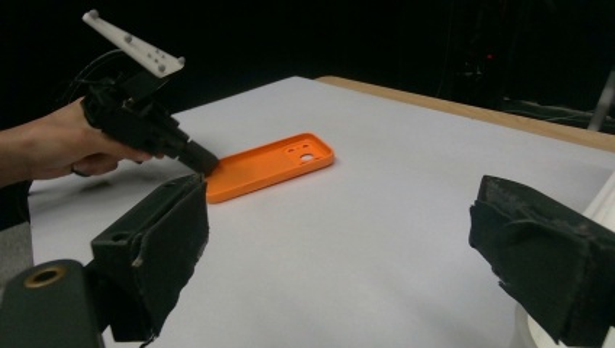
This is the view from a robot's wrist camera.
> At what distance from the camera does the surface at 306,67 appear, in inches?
59.9 inches
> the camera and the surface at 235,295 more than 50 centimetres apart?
no
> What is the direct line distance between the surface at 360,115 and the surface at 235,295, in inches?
13.3 inches
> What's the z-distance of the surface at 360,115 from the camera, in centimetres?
48.2 centimetres
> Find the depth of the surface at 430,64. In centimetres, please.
148.6 centimetres
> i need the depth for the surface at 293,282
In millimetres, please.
230 millimetres
